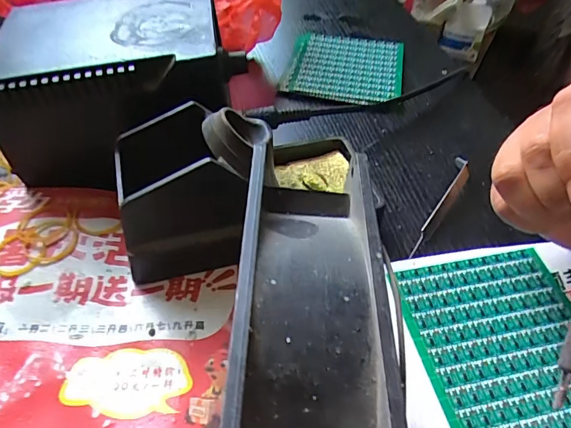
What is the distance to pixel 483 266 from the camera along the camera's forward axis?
0.261 meters

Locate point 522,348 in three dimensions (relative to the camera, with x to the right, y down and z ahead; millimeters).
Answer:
(122, 69, 231)

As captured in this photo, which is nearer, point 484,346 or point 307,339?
point 307,339

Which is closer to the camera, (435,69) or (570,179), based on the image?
(570,179)

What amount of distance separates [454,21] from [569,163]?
0.836 m

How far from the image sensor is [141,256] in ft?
0.787

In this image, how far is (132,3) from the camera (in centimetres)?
29.9

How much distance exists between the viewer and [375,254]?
4.83 inches

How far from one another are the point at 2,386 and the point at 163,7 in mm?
238

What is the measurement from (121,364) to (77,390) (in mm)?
21

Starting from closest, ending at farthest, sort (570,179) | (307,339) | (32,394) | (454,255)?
(307,339), (570,179), (32,394), (454,255)

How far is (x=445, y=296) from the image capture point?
0.817 ft

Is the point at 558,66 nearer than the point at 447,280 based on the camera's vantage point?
No

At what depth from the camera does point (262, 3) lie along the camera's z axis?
0.383 meters

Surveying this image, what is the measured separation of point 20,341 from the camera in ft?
0.738

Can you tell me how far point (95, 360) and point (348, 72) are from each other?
0.311 meters

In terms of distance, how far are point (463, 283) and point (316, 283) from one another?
16.7cm

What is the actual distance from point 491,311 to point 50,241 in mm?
254

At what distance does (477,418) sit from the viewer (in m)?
0.209

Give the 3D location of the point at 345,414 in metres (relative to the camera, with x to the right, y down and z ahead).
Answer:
(0.013, 0.045, 0.101)

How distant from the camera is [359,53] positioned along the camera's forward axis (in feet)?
1.385

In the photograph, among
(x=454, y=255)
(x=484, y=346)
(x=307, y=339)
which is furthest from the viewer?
(x=454, y=255)

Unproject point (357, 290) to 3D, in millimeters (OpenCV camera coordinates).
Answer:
(19, 20, 116)
